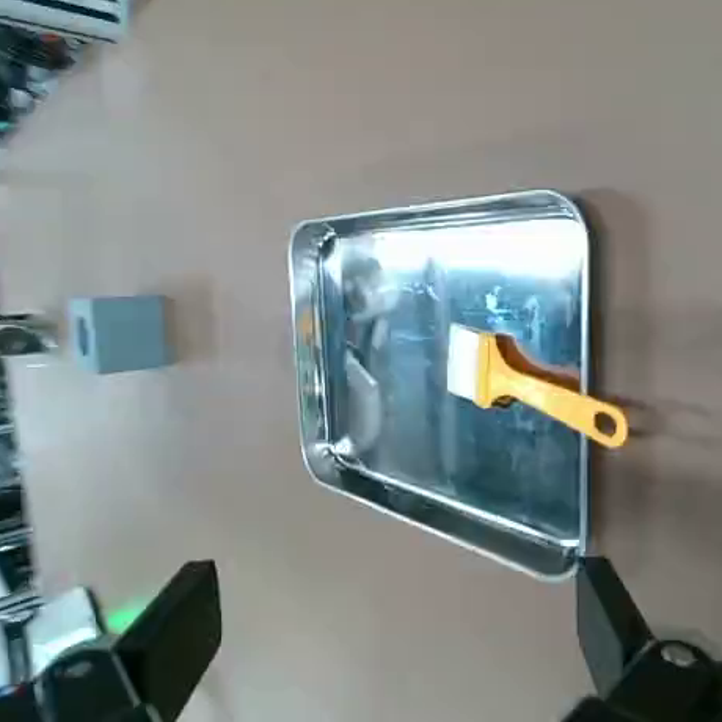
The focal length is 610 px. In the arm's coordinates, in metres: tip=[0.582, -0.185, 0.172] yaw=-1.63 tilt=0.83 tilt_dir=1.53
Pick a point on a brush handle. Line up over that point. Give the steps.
Brush handle: at (576, 408)
Where the gripper would land: (703, 433)
Offset right in the picture ≈ -0.050 m
Offset up in the picture ≈ 0.007 m
Picture right, in the arm's axes = (cos(yaw), sin(yaw)) = (cos(-1.63), sin(-1.63)) = (-0.059, -0.998)
Picture up, in the arm's axes = (-sin(yaw), cos(yaw)) = (0.998, -0.059)
Move = offset right · picture right + offset up · picture up = -0.050 · (-0.059, -0.998) + 0.007 · (0.998, -0.059) = (0.010, 0.049) m
Goal = tip + move = (0.582, -0.185) + (0.010, 0.049) = (0.592, -0.136) m
Distance to move = √(0.010² + 0.049²) = 0.050 m
Lined up already (within 0.02 m)? 0.050 ≥ 0.02, so no
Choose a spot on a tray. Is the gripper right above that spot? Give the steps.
Tray: at (492, 479)
Where the gripper would land: (703, 433)
Offset right in the picture ≈ -0.127 m
Offset up in the picture ≈ -0.054 m
Picture right, in the arm's axes = (cos(yaw), sin(yaw)) = (cos(-1.63), sin(-1.63)) = (-0.059, -0.998)
Picture up, in the arm's axes = (-sin(yaw), cos(yaw)) = (0.998, -0.059)
Move = offset right · picture right + offset up · picture up = -0.127 · (-0.059, -0.998) + (-0.054) · (0.998, -0.059) = (-0.046, 0.130) m
Goal = tip + move = (0.582, -0.185) + (-0.046, 0.130) = (0.536, -0.055) m
Distance to move = √((-0.046)² + 0.130²) = 0.138 m
Lined up (within 0.02 m)? 0.138 ≥ 0.02, so no
